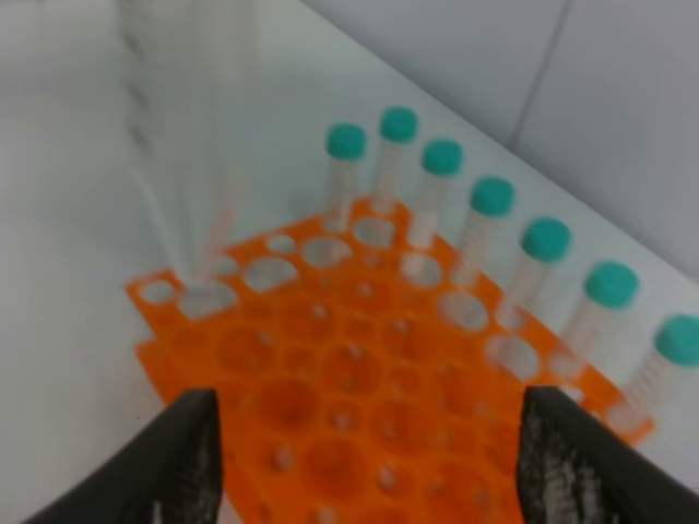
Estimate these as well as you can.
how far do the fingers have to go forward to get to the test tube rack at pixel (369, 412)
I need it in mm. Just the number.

155

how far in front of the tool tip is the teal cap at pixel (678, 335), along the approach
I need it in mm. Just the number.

139

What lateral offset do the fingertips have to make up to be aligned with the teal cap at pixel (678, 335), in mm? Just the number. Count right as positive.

136

